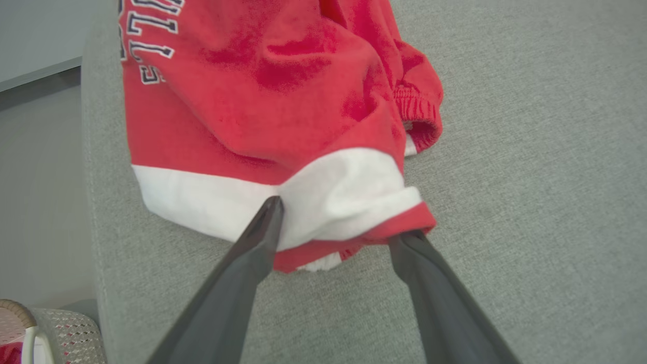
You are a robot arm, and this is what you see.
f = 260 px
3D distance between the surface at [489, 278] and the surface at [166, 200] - 19.1 cm
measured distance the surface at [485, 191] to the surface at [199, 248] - 18.2 cm
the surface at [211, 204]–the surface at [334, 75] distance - 9.1 cm
